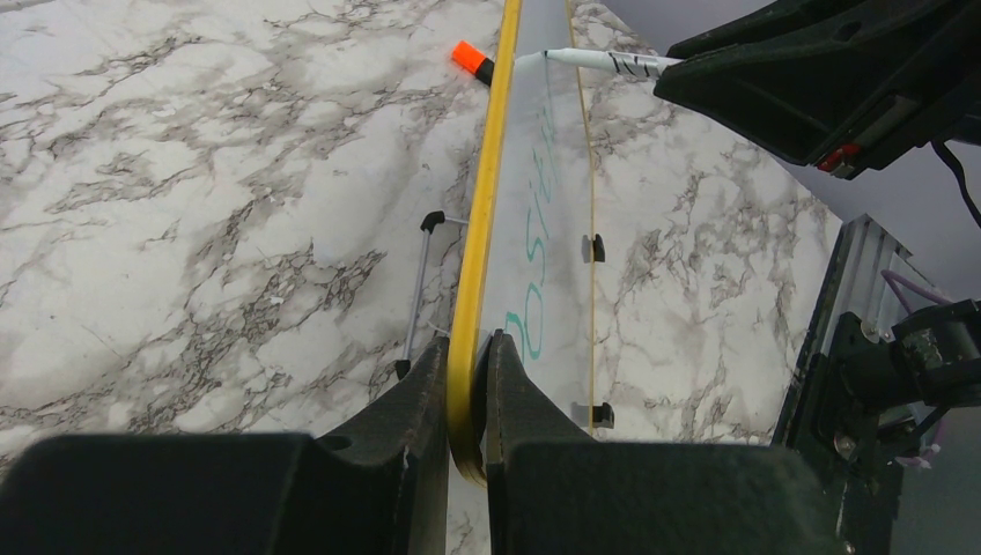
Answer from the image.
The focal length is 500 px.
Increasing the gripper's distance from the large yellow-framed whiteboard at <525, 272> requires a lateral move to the left.
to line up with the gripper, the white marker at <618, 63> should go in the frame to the left.
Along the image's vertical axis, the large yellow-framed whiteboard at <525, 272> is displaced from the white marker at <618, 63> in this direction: down.
